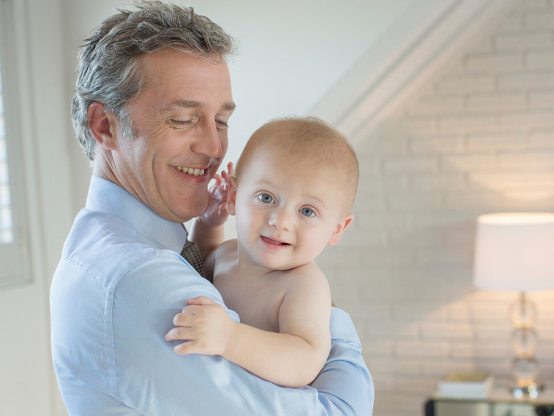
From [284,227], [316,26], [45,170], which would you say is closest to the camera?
[284,227]

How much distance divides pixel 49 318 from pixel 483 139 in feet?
7.78

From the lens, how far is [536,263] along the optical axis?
292cm

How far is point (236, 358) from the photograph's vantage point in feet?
2.67

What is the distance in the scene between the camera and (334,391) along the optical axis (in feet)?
3.06

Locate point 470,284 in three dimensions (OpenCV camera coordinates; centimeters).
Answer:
(108, 42, 340)

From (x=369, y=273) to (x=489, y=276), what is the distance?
754 millimetres

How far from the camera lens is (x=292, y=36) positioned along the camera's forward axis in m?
1.69

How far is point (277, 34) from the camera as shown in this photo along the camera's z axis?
66.8 inches

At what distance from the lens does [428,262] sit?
3.44 meters

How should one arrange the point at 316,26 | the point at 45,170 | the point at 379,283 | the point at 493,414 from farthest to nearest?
the point at 379,283 → the point at 493,414 → the point at 45,170 → the point at 316,26

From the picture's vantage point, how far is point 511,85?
3.27 m

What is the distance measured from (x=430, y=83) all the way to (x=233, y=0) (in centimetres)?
190

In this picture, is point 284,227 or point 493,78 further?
point 493,78

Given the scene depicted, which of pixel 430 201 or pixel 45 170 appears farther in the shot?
pixel 430 201

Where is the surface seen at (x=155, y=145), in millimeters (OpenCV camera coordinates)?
(-208, -108, 1039)

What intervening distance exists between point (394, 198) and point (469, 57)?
870mm

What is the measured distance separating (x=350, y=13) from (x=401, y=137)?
1.85m

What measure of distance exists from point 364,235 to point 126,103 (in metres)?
2.63

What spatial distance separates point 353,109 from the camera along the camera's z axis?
7.09ft

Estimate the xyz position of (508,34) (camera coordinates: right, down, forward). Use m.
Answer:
(1.23, -0.92, 3.23)

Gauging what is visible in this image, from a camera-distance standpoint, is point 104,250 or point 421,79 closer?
point 104,250

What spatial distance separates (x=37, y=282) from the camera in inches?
89.7
